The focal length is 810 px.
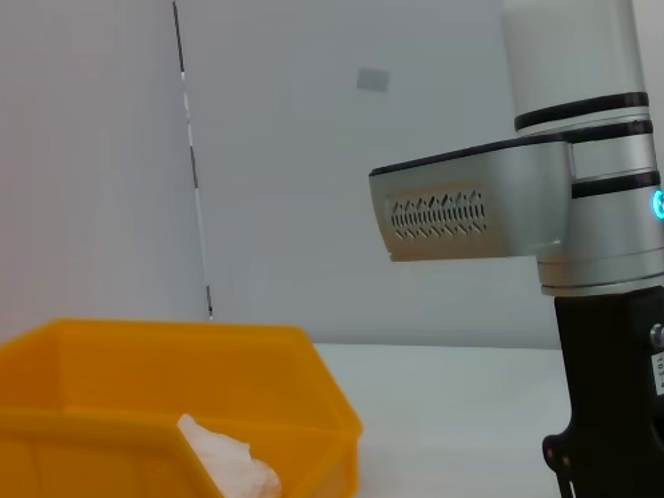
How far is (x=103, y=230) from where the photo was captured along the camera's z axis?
27.24 inches

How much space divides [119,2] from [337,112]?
22.1 cm

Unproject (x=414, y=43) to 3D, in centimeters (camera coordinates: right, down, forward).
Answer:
(7.6, -19.0, 75.0)

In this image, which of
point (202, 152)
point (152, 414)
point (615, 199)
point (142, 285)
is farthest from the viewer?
point (202, 152)

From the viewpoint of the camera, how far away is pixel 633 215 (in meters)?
0.340

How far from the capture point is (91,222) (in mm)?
676

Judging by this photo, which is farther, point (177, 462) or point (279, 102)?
point (279, 102)

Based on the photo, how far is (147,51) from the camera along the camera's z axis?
0.768m

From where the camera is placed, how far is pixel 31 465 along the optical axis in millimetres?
401

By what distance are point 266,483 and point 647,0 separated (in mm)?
2070

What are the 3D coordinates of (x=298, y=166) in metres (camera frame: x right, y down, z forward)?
(-0.033, -0.083, 0.807)

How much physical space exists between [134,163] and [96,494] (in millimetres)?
406

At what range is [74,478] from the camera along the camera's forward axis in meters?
0.393

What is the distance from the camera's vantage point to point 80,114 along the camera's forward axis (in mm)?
667

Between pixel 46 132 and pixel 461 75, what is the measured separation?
0.364m

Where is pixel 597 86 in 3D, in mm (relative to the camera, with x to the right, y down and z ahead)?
(111, -69, 343)

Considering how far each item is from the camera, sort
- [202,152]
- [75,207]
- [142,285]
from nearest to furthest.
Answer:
[75,207] < [142,285] < [202,152]

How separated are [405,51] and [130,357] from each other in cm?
39.6

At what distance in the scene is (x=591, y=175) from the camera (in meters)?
0.343

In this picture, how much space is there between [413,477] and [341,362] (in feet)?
0.769

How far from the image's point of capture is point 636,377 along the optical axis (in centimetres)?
34.4

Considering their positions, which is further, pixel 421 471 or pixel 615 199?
pixel 421 471

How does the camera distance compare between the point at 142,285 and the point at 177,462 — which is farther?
the point at 142,285
